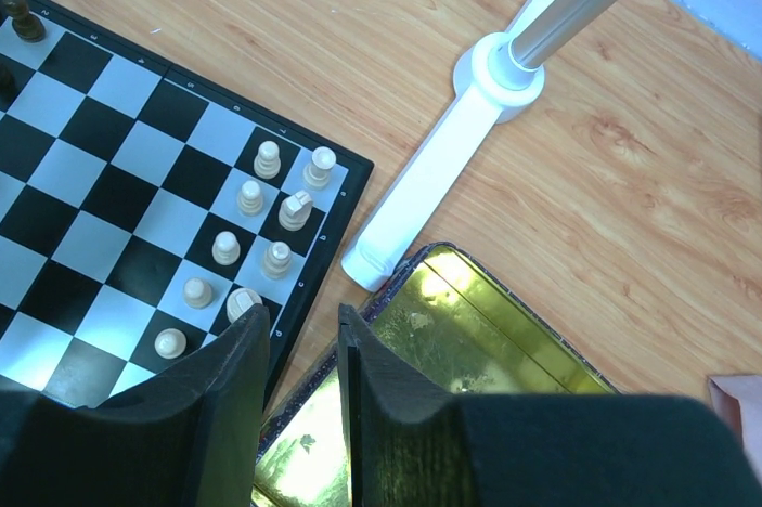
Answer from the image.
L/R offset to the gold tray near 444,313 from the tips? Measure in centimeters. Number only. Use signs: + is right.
8.5

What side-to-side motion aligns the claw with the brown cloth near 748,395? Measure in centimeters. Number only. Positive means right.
29.7

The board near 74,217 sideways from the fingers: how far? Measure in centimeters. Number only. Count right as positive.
-13.2

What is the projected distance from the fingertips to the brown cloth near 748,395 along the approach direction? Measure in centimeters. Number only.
5.1

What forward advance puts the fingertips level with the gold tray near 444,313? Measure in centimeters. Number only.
8.5

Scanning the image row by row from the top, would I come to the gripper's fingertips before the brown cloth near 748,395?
yes

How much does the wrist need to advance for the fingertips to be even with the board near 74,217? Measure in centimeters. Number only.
10.3

